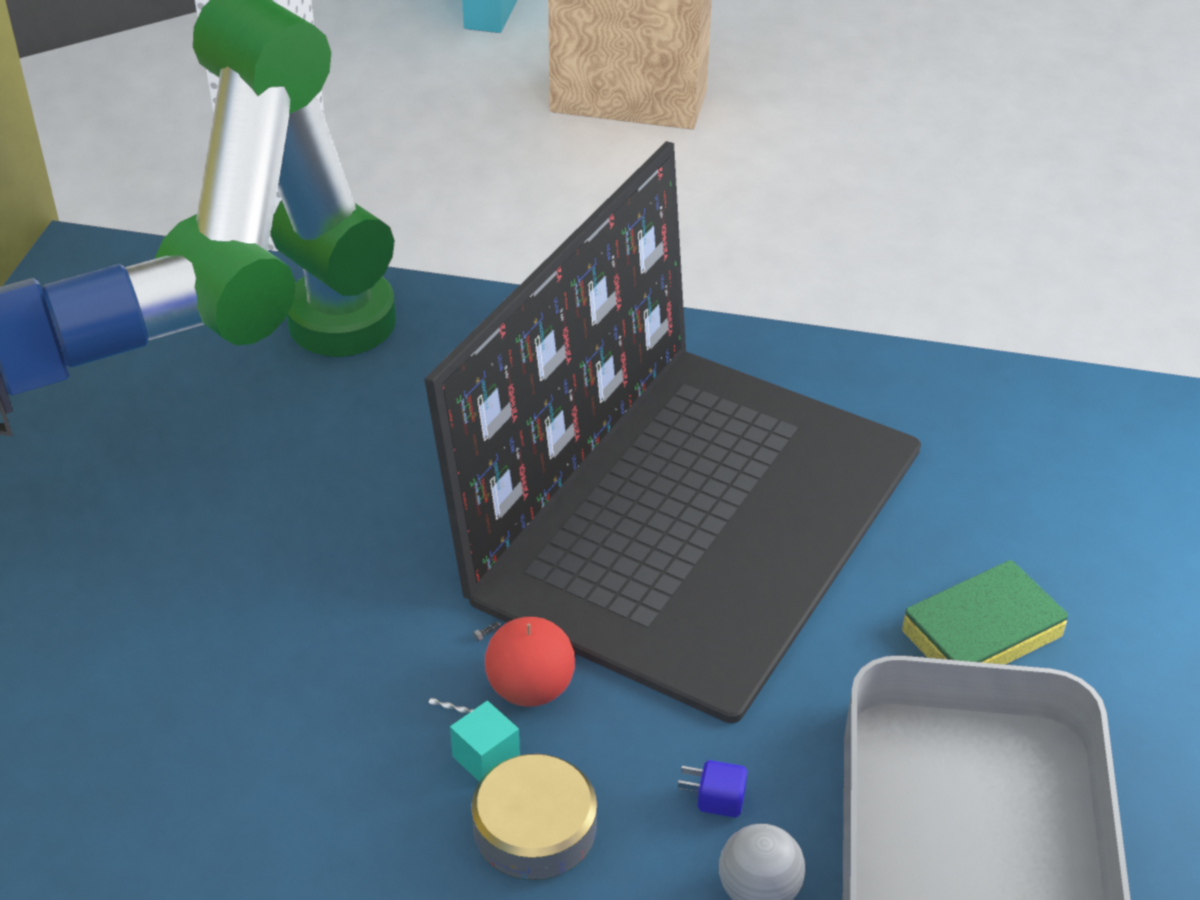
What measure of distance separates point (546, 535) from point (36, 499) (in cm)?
42.5

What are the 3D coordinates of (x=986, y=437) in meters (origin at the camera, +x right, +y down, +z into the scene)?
(0.333, -0.011, 1.525)

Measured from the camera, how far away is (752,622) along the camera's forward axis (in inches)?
53.22

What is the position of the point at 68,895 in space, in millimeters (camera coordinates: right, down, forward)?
(-356, 298, 1185)

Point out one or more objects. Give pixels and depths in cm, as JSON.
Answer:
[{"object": "ball", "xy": [761, 864], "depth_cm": 114.5}, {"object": "laptop", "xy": [646, 468], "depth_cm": 147.5}]

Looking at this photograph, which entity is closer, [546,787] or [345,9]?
[546,787]

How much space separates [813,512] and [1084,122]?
1.884 metres

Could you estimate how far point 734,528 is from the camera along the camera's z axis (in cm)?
142.5

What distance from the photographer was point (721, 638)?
134.0cm

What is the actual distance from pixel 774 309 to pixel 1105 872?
5.222 ft

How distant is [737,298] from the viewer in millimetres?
2716

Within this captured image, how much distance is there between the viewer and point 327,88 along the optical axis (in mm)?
3150

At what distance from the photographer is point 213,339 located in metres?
1.614

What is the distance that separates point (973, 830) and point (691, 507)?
1.174ft

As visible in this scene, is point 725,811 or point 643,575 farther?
point 643,575

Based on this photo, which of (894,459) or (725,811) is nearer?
(725,811)

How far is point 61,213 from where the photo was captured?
2.866m

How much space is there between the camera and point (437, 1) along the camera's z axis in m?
3.381
